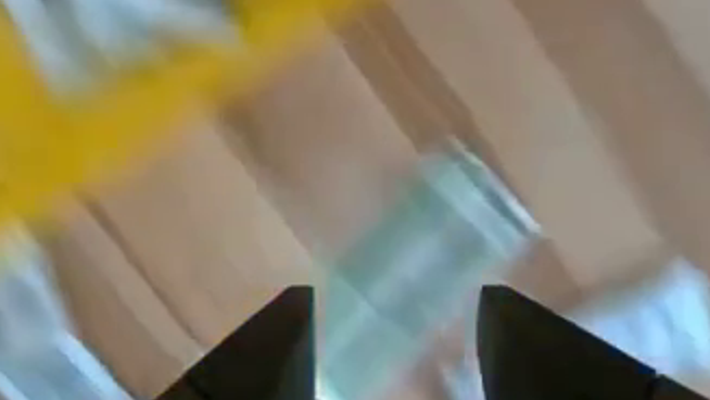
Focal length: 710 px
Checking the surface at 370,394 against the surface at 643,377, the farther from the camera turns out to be the surface at 370,394.
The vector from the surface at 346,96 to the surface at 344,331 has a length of 71 millimeters.
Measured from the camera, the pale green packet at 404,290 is 212 millimeters away.
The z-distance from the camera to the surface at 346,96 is 197 millimeters.
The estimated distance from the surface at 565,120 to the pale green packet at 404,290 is 67 millimeters.
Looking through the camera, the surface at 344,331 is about 216 millimeters away.
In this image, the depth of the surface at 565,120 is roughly 198 millimeters.
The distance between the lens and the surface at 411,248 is 209 millimeters.
